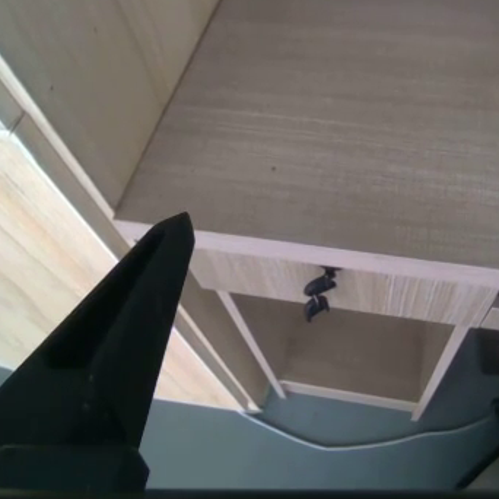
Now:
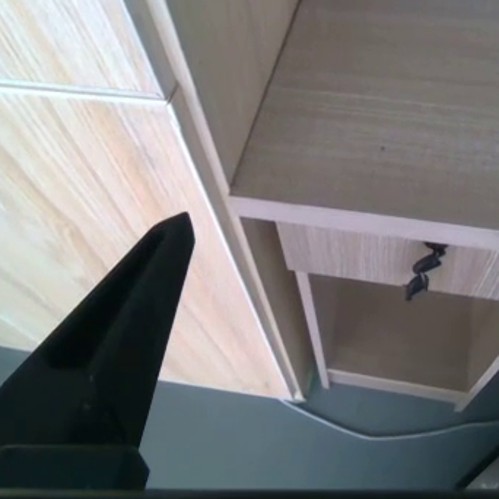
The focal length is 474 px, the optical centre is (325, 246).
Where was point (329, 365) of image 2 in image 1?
[280, 377]
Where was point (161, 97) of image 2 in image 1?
[2, 127]
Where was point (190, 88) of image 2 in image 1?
[39, 116]
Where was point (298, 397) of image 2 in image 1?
[253, 408]
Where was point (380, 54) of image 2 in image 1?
[285, 70]
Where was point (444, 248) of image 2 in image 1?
[334, 271]
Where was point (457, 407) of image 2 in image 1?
[413, 417]
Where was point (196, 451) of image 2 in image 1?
[150, 463]
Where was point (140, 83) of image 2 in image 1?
out of view
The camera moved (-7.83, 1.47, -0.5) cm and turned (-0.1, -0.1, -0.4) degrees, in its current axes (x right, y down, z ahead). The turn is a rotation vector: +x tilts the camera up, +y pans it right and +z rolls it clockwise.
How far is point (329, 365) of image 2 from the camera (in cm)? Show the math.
Same point in image 1: (280, 377)
Lens distortion: small
With the camera's turn undone = (280, 377) rotated by (0.1, 0.1, 0.4) degrees = (280, 376)
Disparity in x = 280 − 329 = -49 px
Pixels from centre = 280 − 325 = -45 px
Depth = (focal length × move right − pixels from centre × move ahead) ÷ disparity = (474 × (-7.83) − (-45) × (-0.5)) ÷ (-49) = (-3711.42 − 22.5) ÷ (-49) = -3733.92 ÷ (-49) = 76.2 cm
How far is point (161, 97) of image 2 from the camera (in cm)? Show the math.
Same point in image 1: (2, 127)
Lens distortion: small
With the camera's turn undone = (2, 127) rotated by (0.1, 0.1, 0.4) degrees = (4, 124)
Disparity in x = 4 − 161 = -157 px
Pixels from centre = 4 − 325 = -321 px
Depth = (focal length × move right − pixels from centre × move ahead) ÷ disparity = (474 × (-7.83) − (-321) × (-0.5)) ÷ (-157) = (-3711.42 − 160.5) ÷ (-157) = -3871.92 ÷ (-157) = 24.7 cm
